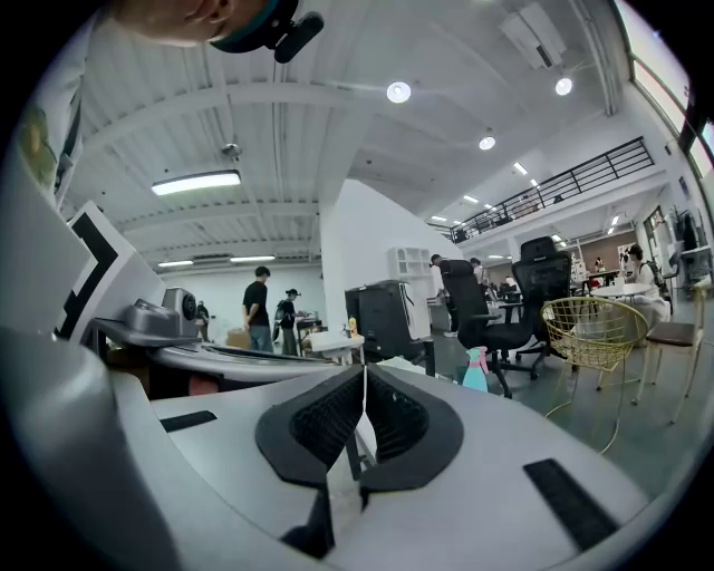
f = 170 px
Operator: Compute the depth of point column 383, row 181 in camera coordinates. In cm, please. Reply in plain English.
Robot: From the lens, point column 383, row 181 is about 580.8 cm away.
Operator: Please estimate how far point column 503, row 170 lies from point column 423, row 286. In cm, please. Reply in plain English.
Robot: The segment joining point column 503, row 170 and point column 423, row 286 has a length of 538.8 cm.
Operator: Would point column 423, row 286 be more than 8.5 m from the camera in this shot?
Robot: no
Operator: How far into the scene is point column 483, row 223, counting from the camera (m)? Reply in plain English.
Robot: Point column 483, row 223 sits 5.160 m from the camera.
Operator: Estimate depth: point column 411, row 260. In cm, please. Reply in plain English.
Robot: Relative to the camera, point column 411, row 260 sits at a depth of 340.0 cm.
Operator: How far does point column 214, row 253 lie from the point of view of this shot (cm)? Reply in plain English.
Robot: Seen from the camera, point column 214, row 253 lies at a depth of 376.5 cm.
